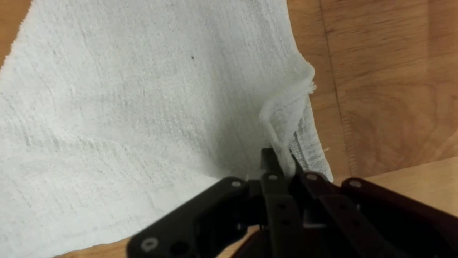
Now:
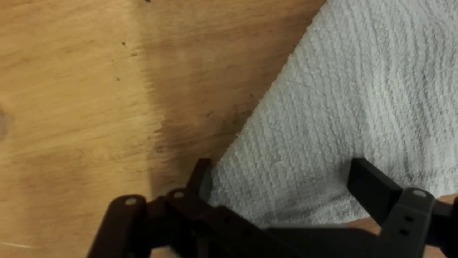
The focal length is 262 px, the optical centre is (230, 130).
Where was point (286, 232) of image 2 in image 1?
on the gripper
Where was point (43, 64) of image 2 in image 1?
out of view
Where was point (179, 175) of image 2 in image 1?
out of view
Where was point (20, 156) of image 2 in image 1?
out of view
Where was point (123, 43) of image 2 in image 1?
out of view
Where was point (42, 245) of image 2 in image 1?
out of view
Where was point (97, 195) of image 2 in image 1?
out of view
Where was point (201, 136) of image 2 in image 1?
out of view
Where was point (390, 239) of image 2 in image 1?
on the gripper
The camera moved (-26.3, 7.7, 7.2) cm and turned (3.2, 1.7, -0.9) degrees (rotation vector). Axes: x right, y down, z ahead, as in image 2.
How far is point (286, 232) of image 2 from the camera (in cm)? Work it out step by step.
Same point in image 1: it moves with the camera, so can't triangulate
Depth by eye ≈ 9.2 cm
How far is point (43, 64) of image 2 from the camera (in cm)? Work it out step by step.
Same point in image 1: out of view, so can't triangulate
Depth by eye ≈ 14.5 cm
